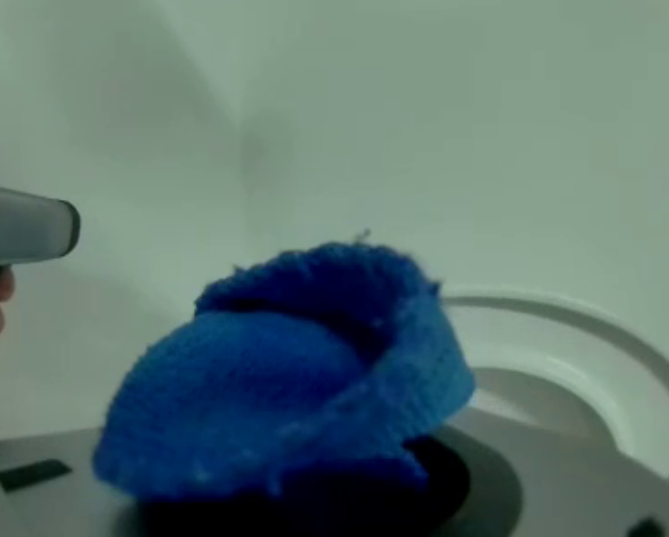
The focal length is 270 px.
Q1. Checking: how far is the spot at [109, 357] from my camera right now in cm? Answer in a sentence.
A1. Its depth is about 45.1 centimeters.

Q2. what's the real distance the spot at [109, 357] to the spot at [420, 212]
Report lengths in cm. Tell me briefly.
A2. Estimated: 64.4 centimeters.

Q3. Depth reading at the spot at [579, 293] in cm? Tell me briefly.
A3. Roughly 30.0 centimeters.

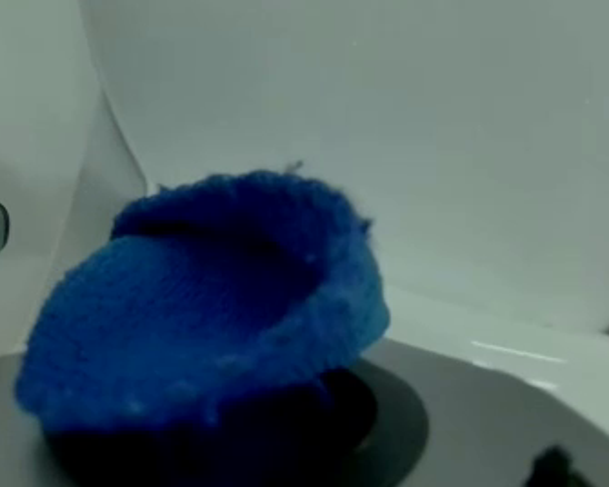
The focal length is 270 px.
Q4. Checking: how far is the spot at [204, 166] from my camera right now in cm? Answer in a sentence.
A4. Its depth is about 14.0 centimeters.

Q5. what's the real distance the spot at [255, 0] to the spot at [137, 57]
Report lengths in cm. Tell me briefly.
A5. Estimated: 7.7 centimeters.

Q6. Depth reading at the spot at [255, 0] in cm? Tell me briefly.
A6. Roughly 8.1 centimeters.

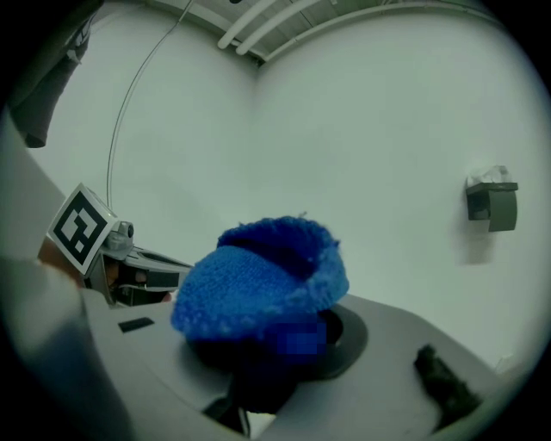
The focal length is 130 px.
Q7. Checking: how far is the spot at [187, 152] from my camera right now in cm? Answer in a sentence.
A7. Its depth is about 53.5 centimeters.

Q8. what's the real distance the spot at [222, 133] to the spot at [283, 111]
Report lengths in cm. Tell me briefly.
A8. Estimated: 39.3 centimeters.

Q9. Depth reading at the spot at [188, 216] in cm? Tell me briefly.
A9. Roughly 56.4 centimeters.

